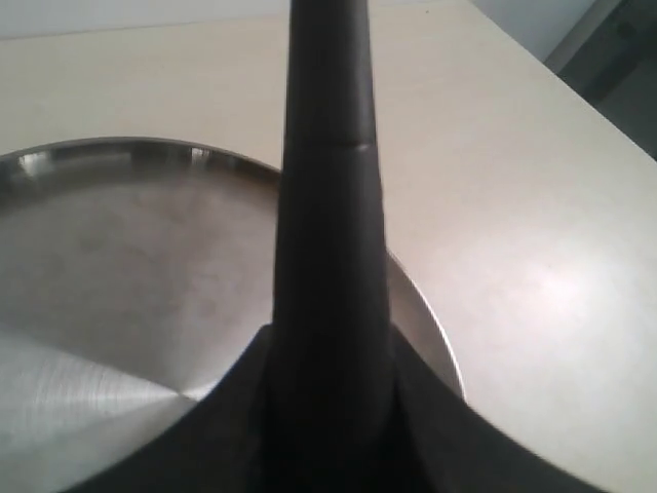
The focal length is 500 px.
Operator: how far is it pixel x=189, y=157 to the dark handle at x=331, y=205
Reply in plain English.
Robot: The distance is about 20.8 cm.
Operator: how far is it pixel x=397, y=445 to pixel x=508, y=316
Reply in plain English.
Robot: The distance is about 26.8 cm.
Operator: how far is it pixel x=623, y=115 to pixel x=132, y=310
Reply in plain English.
Robot: The distance is about 257.0 cm.
Operator: how far is it pixel x=259, y=463 to pixel x=605, y=239
Reply in plain English.
Robot: The distance is about 42.3 cm.
Operator: If I'm looking through this camera, how far away is the dark handle at x=331, y=205? Reply in plain English.
Robot: The dark handle at x=331, y=205 sits about 8.4 cm away.
Operator: depth check: pixel x=623, y=115 beyond pixel x=132, y=310? Write 1 for yes and 0 for no.
Robot: 1
